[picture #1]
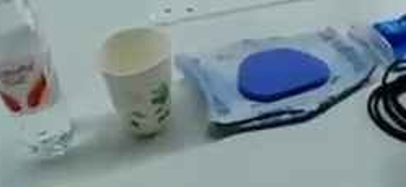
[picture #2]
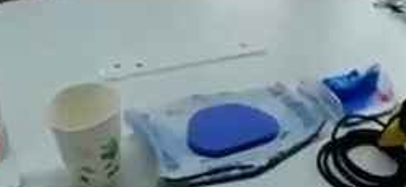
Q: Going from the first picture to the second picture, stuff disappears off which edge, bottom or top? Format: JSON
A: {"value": "bottom"}
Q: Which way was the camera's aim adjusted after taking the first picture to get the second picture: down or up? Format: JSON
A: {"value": "up"}
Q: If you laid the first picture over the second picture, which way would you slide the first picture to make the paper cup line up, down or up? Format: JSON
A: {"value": "down"}
